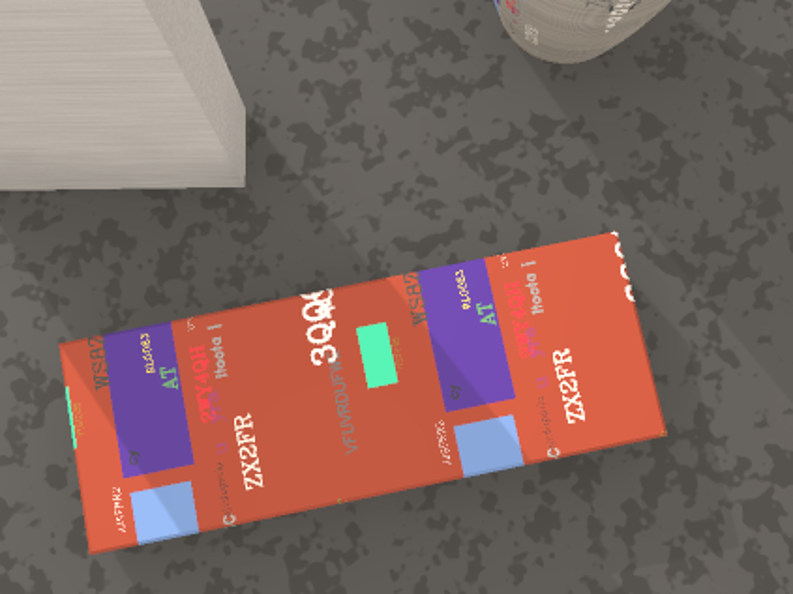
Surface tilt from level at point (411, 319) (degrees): 0
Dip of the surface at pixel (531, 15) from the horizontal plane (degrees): 82
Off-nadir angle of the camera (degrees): 10
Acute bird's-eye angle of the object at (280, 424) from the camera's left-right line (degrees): 12
